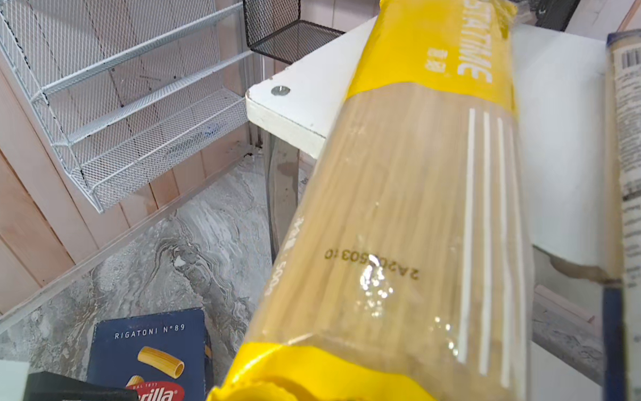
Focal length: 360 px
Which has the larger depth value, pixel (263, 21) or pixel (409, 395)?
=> pixel (263, 21)
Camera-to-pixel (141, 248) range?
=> 22.2 inches
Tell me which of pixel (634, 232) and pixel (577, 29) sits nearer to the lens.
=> pixel (634, 232)
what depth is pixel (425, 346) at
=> 4.1 inches
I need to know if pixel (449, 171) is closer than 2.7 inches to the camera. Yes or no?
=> no
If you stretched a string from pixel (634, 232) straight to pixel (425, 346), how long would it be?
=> 3.4 inches
